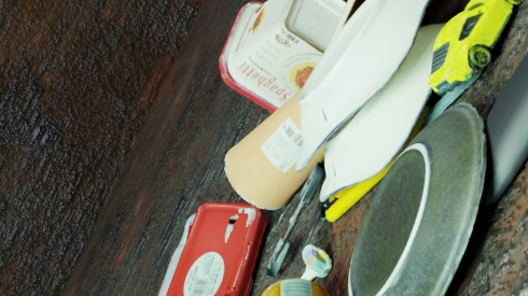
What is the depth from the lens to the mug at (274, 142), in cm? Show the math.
Edge pixels: (298, 90), (261, 209)
Physical span across the line of sight ≈ 11.9 cm
Apparent span = sqrt((298 - 261)^2 + (209 - 90)^2) = 125 px
Focal length ≈ 990 px
Distance from the camera = focal length * physical span / apparent span = 990 * 11.9 / 125 = 94.2 cm
